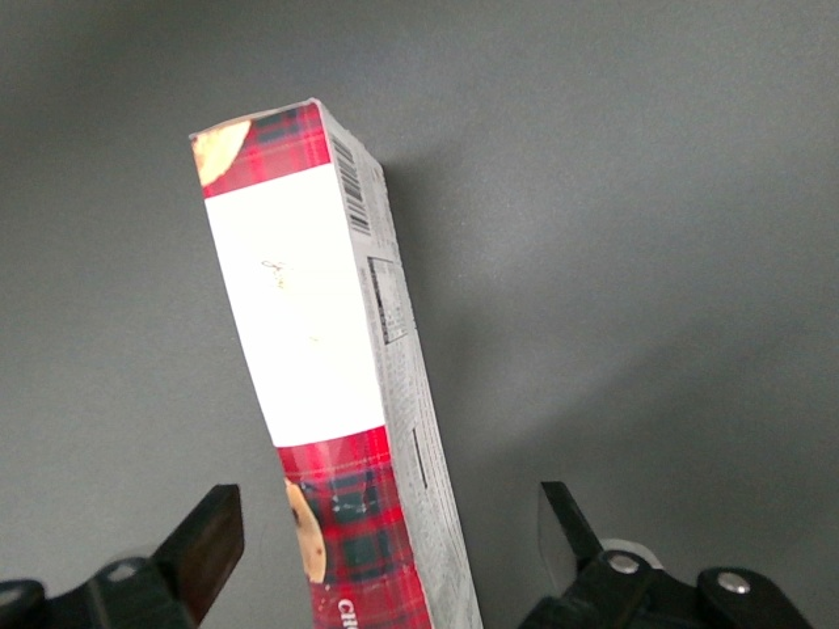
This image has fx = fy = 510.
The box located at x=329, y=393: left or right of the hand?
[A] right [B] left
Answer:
B
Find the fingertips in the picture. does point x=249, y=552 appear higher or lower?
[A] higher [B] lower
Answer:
B
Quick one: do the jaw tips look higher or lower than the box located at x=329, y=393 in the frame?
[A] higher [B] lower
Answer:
B
